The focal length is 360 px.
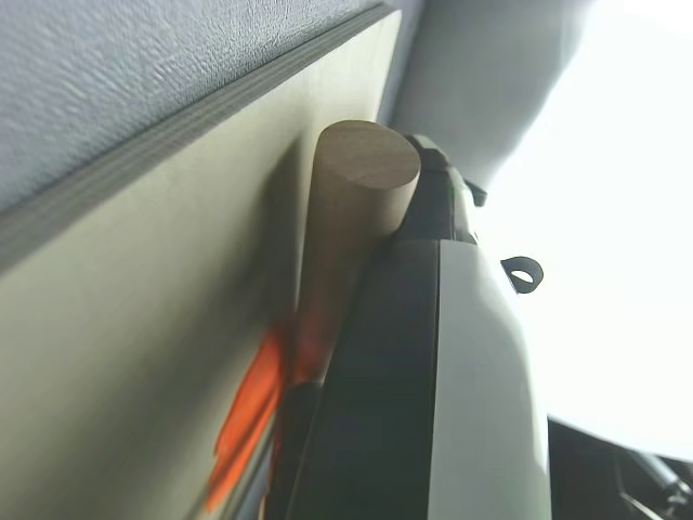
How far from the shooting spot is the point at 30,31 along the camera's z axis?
0.033 meters

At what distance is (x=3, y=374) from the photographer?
3.6 cm

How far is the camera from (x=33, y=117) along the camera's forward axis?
0.119ft
